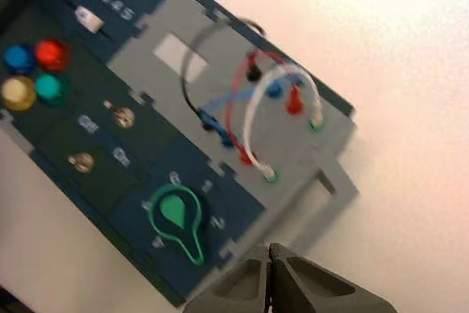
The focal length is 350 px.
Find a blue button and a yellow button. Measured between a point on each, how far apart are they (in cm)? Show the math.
Blue button: pixel (19, 60), depth ≈ 31.4 cm
Yellow button: pixel (16, 87), depth ≈ 31.1 cm
Offset in the image plane ≈ 2.6 cm
Depth offset = 31.4 - 31.1 = 0.3 cm
Total distance = √(offset in the image plane² + depth offset²) = √(2.6² + 0.3²) = 2.6 cm
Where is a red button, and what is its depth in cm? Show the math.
Pixel: (53, 52)
Edges: (36, 55), (68, 55)
Apparent size = 68 - 36 = 32 px
Actual size ≈ 2.7 cm
Depth = focal length × actual size / apparent size = 350 × 2.7 / 32 = 29.5 cm
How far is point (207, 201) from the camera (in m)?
0.283
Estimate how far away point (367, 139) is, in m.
0.357
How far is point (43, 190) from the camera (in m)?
0.399
